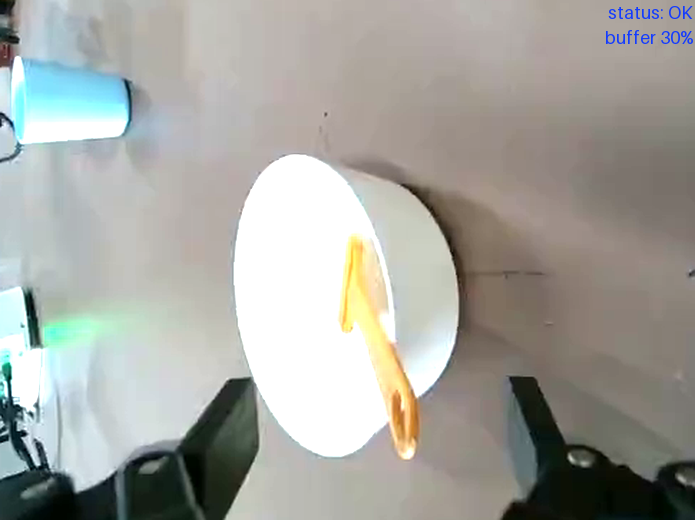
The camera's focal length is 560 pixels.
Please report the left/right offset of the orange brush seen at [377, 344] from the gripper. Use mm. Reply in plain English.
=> Close to 5 mm left.
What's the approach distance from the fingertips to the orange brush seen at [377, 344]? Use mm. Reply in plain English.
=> 35 mm or so.
